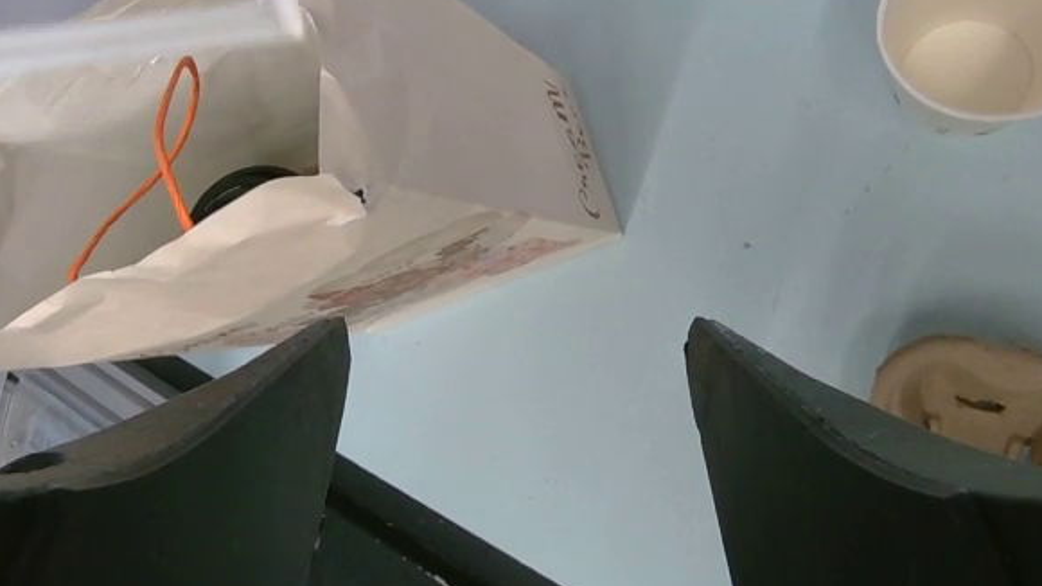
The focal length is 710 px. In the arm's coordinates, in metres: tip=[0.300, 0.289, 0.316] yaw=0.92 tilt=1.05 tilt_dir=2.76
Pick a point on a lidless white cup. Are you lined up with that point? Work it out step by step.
Lidless white cup: at (983, 15)
Spot straight below the gripper: (741, 328)
Offset right in the picture ≈ 0.130 m
Offset up in the picture ≈ 0.156 m
Picture right, in the arm's axes = (cos(yaw), sin(yaw)) = (cos(0.92), sin(0.92)) = (0.606, 0.796)
Picture up, in the arm's axes = (-sin(yaw), cos(yaw)) = (-0.796, 0.606)
Move = offset right * picture right + offset up * picture up = 0.130 * (0.606, 0.796) + 0.156 * (-0.796, 0.606) = (-0.045, 0.198) m
New position = tip + move = (0.300, 0.289) + (-0.045, 0.198) = (0.255, 0.487) m
Distance to move = sqrt((-0.045)^2 + 0.198^2) = 0.203 m
Lined up (within 0.02 m)? 0.203 >= 0.02, so no
